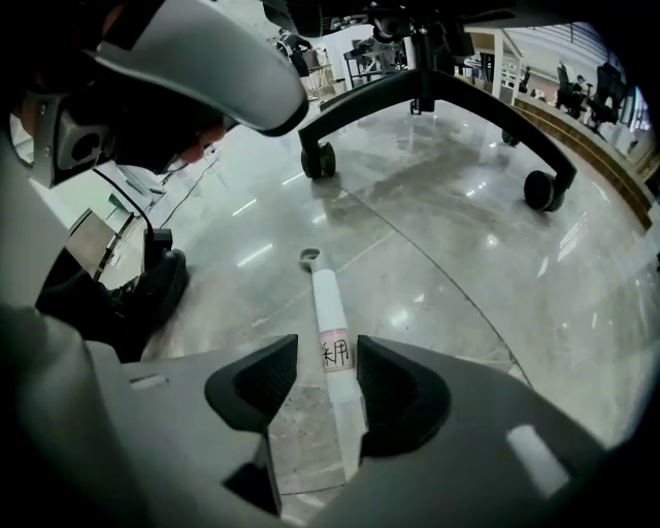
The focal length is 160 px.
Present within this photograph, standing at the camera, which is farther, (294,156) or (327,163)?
(294,156)

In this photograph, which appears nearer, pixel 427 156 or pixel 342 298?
pixel 342 298

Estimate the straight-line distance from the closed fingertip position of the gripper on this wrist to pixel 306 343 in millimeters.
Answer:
43

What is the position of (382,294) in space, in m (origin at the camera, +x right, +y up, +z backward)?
(0.052, -0.033, -0.149)

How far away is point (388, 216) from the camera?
200 millimetres

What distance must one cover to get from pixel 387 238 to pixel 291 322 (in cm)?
14.5

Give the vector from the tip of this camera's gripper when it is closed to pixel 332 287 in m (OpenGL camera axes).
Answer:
(0.010, 0.028, -0.043)

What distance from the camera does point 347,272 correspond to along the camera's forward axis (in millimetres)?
170

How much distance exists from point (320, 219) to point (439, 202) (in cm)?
18.0

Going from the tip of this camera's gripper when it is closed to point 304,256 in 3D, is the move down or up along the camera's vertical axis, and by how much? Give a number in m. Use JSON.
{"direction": "up", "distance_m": 0.060}

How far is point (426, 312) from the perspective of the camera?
0.427ft

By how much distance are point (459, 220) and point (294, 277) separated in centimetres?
23.0

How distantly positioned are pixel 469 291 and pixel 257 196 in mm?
389

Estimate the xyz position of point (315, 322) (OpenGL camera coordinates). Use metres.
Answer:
(-0.015, -0.060, -0.148)

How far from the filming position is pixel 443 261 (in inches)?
5.93

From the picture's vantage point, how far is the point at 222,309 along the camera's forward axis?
17.7 centimetres

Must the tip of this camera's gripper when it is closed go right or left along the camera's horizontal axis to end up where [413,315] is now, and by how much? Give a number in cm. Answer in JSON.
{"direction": "right", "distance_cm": 8.5}

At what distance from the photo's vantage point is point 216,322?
0.556 feet

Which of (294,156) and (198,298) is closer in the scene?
(198,298)

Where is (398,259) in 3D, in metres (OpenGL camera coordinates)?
(0.077, 0.003, -0.165)

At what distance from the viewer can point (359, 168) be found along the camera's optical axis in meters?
0.275

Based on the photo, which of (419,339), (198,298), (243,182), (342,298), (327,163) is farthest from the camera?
(243,182)

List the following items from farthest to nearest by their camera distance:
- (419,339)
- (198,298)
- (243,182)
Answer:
(243,182) > (198,298) > (419,339)

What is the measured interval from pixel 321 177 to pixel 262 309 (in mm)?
256

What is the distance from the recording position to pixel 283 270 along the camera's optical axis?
0.190 metres

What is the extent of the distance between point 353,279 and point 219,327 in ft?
0.581

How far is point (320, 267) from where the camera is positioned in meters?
0.162
